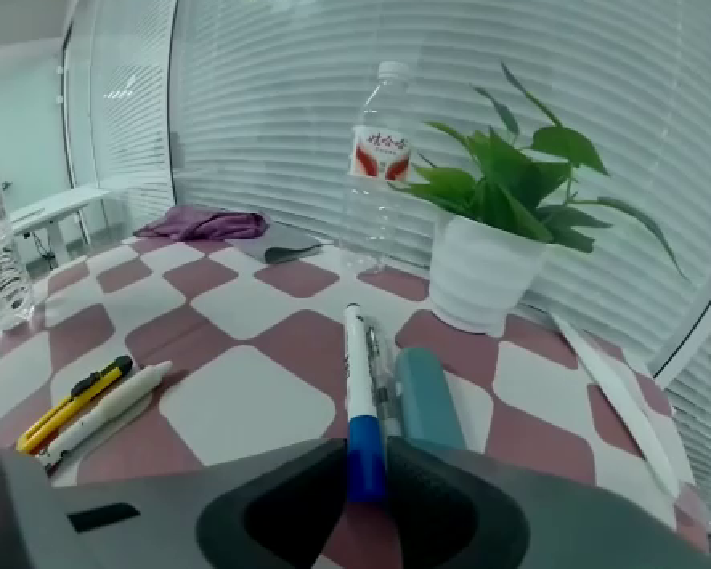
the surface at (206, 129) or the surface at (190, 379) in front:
the surface at (190, 379)
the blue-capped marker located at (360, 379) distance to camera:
134 millimeters
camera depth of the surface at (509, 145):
141 millimeters
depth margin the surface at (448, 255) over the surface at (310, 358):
26 millimeters
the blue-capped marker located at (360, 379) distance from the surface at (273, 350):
71 millimeters
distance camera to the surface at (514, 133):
199 millimeters
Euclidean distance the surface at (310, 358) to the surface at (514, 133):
282 millimeters
